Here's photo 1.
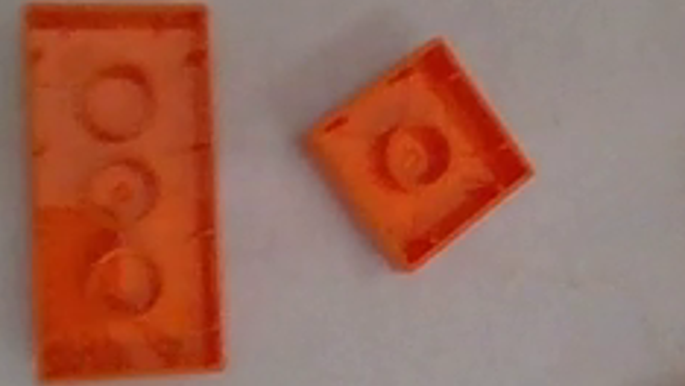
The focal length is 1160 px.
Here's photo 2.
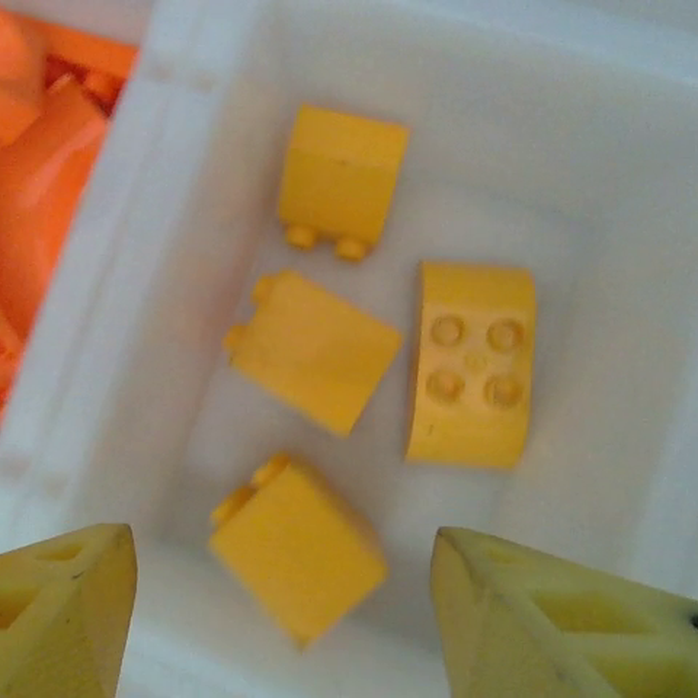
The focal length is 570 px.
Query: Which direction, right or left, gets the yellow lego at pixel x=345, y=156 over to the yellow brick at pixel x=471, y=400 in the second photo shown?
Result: right
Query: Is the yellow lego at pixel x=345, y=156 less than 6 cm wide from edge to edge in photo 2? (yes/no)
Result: yes
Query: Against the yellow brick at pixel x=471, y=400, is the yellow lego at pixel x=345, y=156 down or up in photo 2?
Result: up
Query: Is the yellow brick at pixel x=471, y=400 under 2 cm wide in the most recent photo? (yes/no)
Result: no
